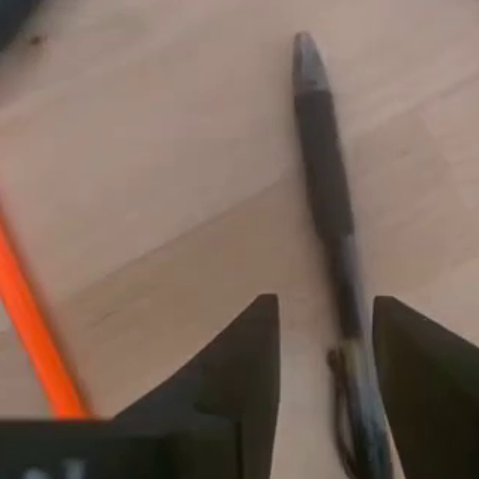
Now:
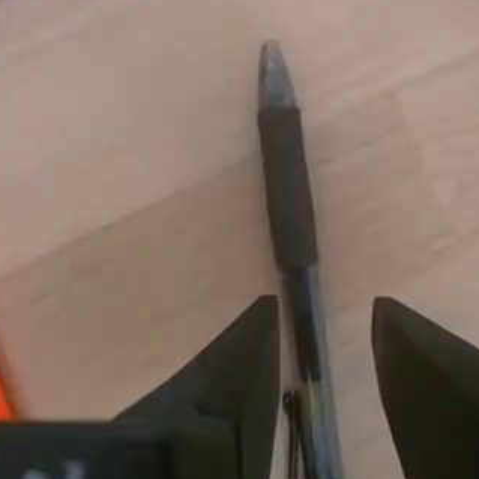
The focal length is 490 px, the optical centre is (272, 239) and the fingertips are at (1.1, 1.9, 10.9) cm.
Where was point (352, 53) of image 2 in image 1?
[385, 71]
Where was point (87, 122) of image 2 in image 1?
[144, 149]
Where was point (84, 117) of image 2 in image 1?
[140, 145]
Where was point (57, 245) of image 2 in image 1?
[122, 265]
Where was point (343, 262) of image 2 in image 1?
[381, 261]
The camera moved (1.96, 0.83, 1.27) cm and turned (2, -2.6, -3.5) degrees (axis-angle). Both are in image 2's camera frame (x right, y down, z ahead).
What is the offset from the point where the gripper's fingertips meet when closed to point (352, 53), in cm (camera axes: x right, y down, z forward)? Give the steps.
In image 1: (385, 71)
Lens distortion: small
Corrected for the turn = (385, 71) rotated by (-2, 2.6, 3.5) degrees = (417, 96)
Shift in x = 417 - 352 = 65 px
Pixels from centre = 417 - 272 = 145 px
Depth = (focal length * move right - pixels from centre * move ahead) / shift = (490 * 1.96 - 145 * 1.27) / 65 = (960.4 - 184.15) / 65 = 776.25 / 65 = 11.9 cm
Right of the camera = (x - centre x) * depth / focal length = (352 - 272) * 11.9 / 490 = 1.9 cm
Down from the camera = (y - centre y) * depth / focal length = (53 - 239) * 11.9 / 490 = -4.5 cm
From the fingertips = (right, down, depth) - fingertips = (1.9, -4.5, 11.9) - (1.1, 1.9, 10.9) = (0.8, -6.4, 1.0) cm
Would closing now pinch that exact spot? no
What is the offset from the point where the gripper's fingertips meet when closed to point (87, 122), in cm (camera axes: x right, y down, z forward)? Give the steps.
In image 1: (144, 149)
Lens distortion: small
Corrected for the turn = (144, 149) rotated by (-2, 2.6, 3.5) degrees = (173, 161)
Shift in x = 173 - 87 = 86 px
Pixels from centre = 173 - 272 = -99 px
Depth = (focal length * move right - pixels from centre * move ahead) / shift = (490 * 1.96 - (-99) * 1.27) / 86 = (960.4 - (-125.73)) / 86 = 1086.13 / 86 = 12.6 cm
Right of the camera = (x - centre x) * depth / focal length = (87 - 272) * 12.6 / 490 = -4.8 cm
Down from the camera = (y - centre y) * depth / focal length = (122 - 239) * 12.6 / 490 = -3.0 cm
From the fingertips = (right, down, depth) - fingertips = (-4.8, -3.0, 12.6) - (1.1, 1.9, 10.9) = (-5.9, -4.9, 1.7) cm
Would closing now pinch that exact spot? no
